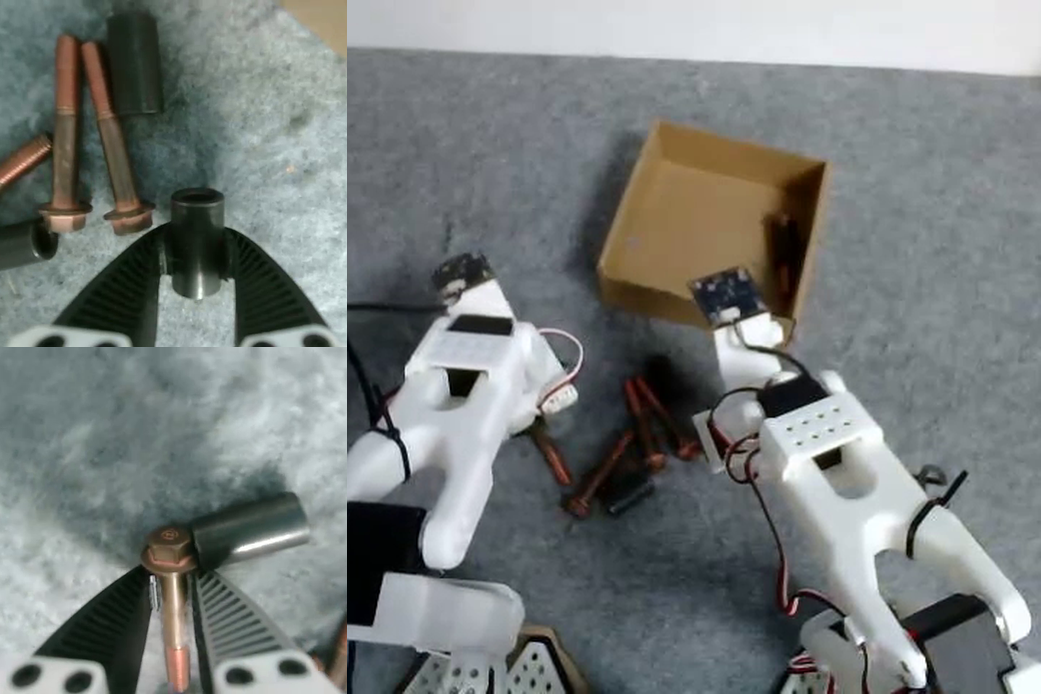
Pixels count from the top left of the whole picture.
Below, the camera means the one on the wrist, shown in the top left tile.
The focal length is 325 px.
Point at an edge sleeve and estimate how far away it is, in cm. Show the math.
Pixel: (7, 248)
Edge pixels: (9, 225), (18, 266)
Apparent span = sqrt((18 - 9)^2 + (266 - 225)^2) = 42 px
Real span ≈ 1.7 cm
Depth = focal length * real span / apparent span = 325 * 1.7 / 42 = 13.2 cm
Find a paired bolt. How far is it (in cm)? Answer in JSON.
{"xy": [65, 160], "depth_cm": 12.6}
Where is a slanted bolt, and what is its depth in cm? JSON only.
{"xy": [14, 168], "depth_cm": 13.1}
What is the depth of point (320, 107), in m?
0.130
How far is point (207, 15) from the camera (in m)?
0.127
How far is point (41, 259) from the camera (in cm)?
13.2
